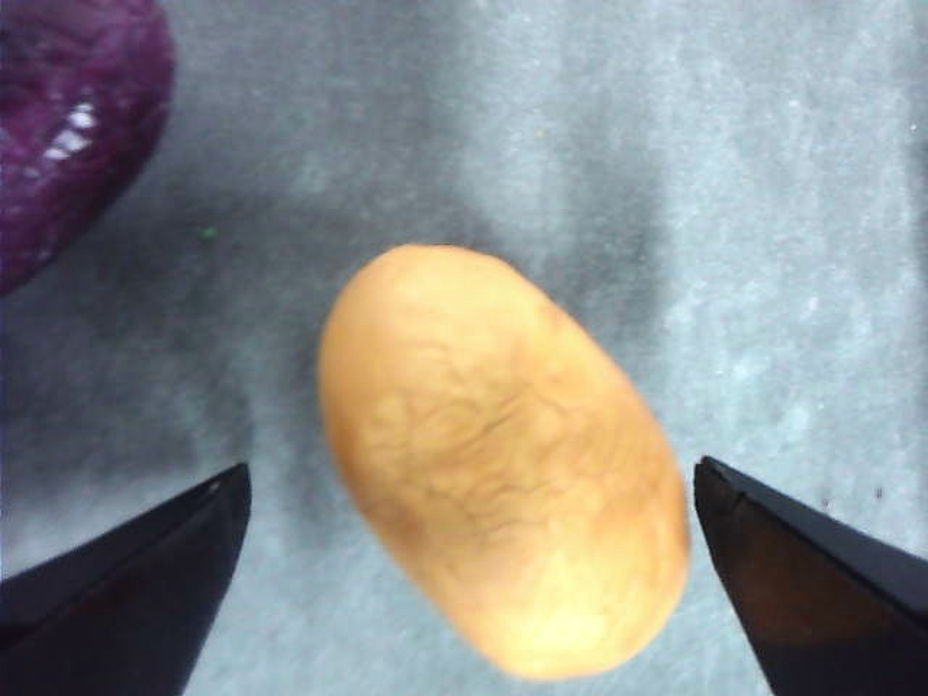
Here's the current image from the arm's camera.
Q1. on the wrist cam picture how far up or down is the round brown potato from where the fingers aim
Tell me briefly.
A1. Target offset 17 mm up.

